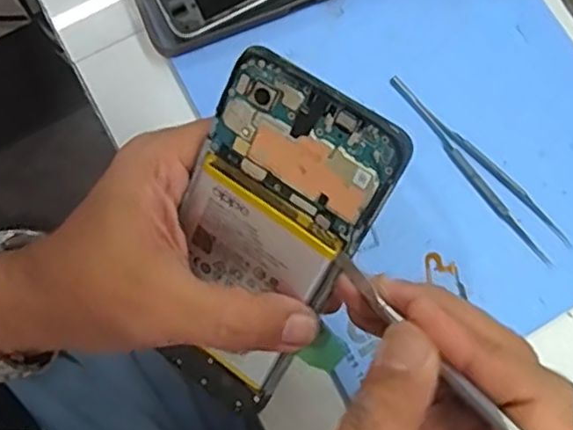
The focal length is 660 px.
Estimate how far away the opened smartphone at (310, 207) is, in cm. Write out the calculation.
Edges: (399, 127), (233, 403)
Actual span parallel to the image plane ~ 13.0 cm
Apparent span = sqrt((399 - 233)**2 + (403 - 127)**2) = 322 px
Depth = focal length * actual span / apparent span = 660 * 13.0 / 322 = 26.6 cm
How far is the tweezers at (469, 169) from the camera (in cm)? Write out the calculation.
Edges: (390, 80), (570, 247)
Actual span parallel to the image plane ~ 13.9 cm
Apparent span = sqrt((570 - 390)**2 + (247 - 80)**2) = 246 px
Depth = focal length * actual span / apparent span = 660 * 13.9 / 246 = 37.3 cm
